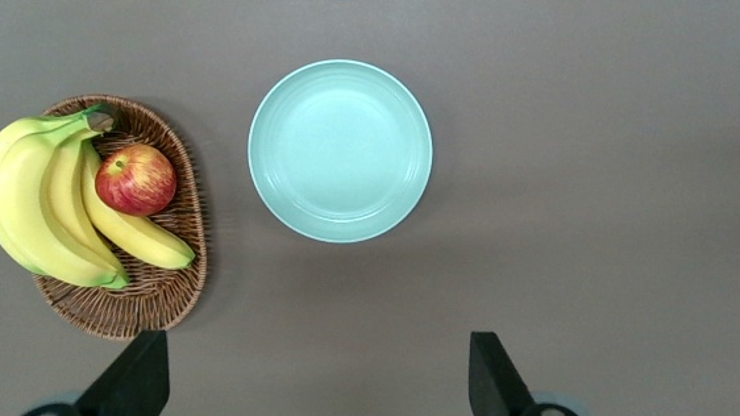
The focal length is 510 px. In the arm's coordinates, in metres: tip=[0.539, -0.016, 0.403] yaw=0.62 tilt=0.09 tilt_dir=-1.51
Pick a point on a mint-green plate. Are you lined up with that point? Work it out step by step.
Mint-green plate: at (341, 150)
Where the gripper would land: (362, 143)
Offset right in the picture ≈ -0.022 m
Offset up in the picture ≈ -0.007 m
Picture right, in the arm's axes = (cos(yaw), sin(yaw)) = (cos(0.62), sin(0.62)) = (0.814, 0.581)
Picture up, in the arm's axes = (-sin(yaw), cos(yaw)) = (-0.581, 0.814)
Move = offset right × picture right + offset up × picture up = -0.022 × (0.814, 0.581) + (-0.007) × (-0.581, 0.814) = (-0.014, -0.018) m
Target = tip + move = (0.539, -0.016) + (-0.014, -0.018) = (0.525, -0.034) m
Distance to move = √((-0.014)² + (-0.018)²) = 0.023 m
Lined up (within 0.02 m)? 0.023 ≥ 0.02, so no
